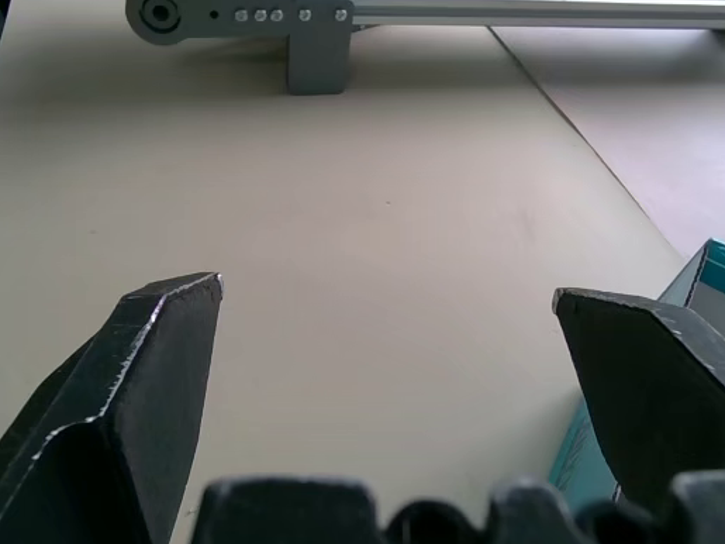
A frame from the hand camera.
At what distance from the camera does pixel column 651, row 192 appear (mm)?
361 mm.
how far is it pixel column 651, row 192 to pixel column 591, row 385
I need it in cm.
31.3 cm.
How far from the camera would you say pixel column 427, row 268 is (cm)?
28.9 cm.
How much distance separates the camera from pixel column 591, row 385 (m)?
0.094 m.
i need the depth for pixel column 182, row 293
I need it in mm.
84 mm.
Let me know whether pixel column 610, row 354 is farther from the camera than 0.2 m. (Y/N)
N.
